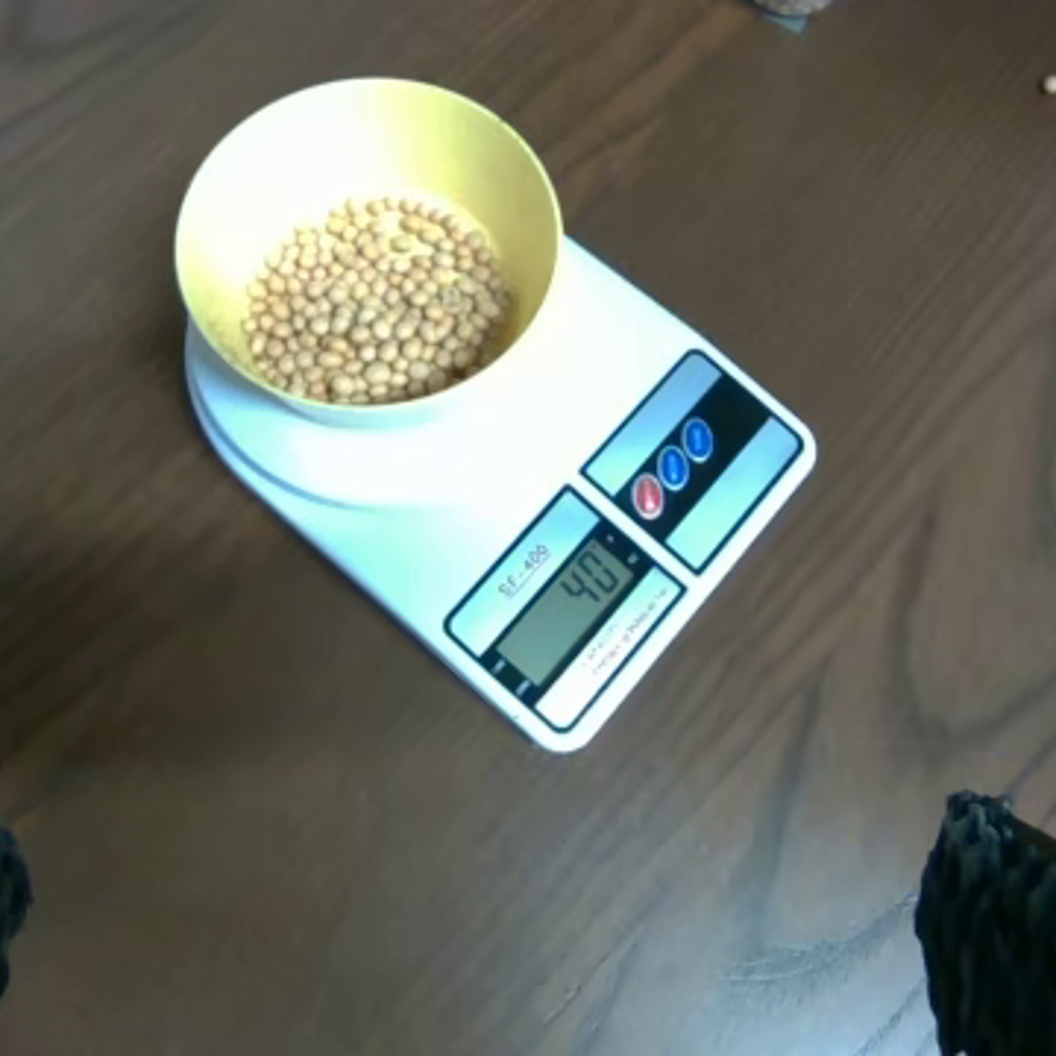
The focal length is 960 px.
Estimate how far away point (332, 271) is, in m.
0.328
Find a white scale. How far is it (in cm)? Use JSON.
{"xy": [541, 523], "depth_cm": 32.9}
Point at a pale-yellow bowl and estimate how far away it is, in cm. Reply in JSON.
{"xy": [359, 136], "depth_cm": 32.5}
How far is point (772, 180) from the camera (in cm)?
40.4
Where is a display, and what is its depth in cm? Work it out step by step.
Position in the image: (573, 602)
Edge pixels: (516, 670), (615, 554)
Size in pixels = sqrt((615 - 516)^2 + (670 - 554)^2) = 153 px
True size: about 5.3 cm
Distance from the camera = focal length * true size / size in pixels = 960 * 5.3 / 153 = 33.3 cm
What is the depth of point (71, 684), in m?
0.330
